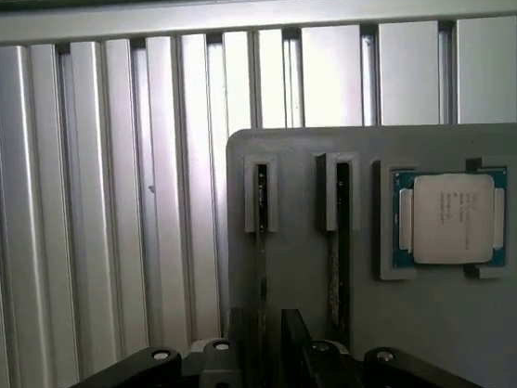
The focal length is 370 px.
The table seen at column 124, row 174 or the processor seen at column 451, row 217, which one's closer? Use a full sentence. Of the processor seen at column 451, row 217 and the table seen at column 124, row 174, the shallower in depth is the processor.
